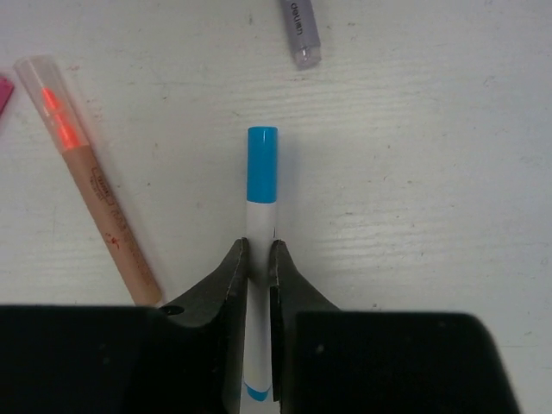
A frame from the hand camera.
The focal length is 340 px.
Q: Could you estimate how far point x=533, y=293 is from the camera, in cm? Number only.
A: 15.2
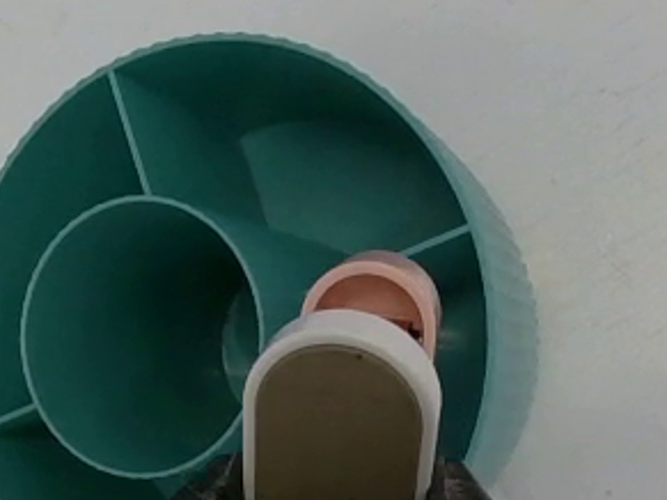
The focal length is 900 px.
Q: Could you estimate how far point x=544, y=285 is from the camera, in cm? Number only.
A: 28.4
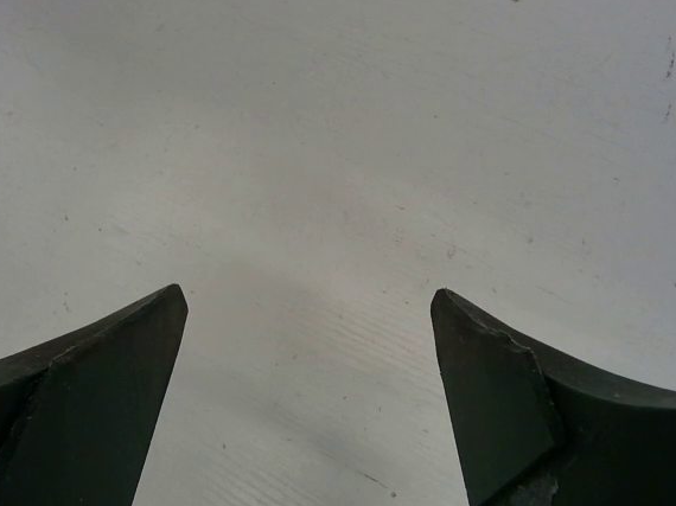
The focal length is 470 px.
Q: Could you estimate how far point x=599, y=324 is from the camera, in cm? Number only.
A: 25.7
